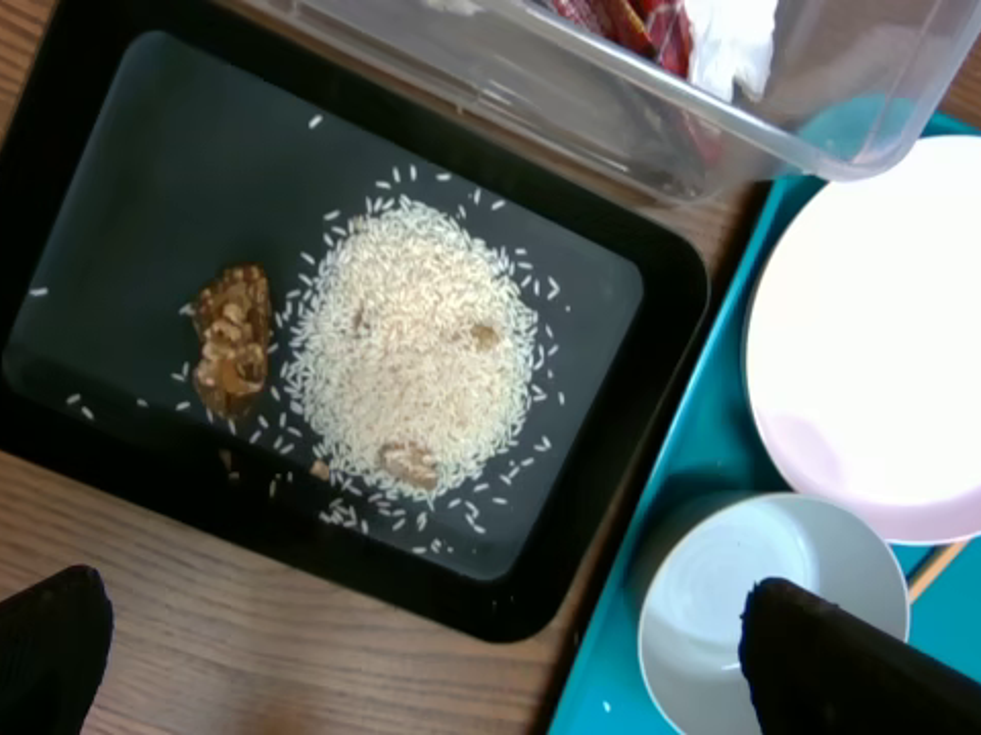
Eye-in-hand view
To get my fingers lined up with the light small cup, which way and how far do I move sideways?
14.8 cm to the right.
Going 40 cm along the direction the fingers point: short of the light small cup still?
Nope.
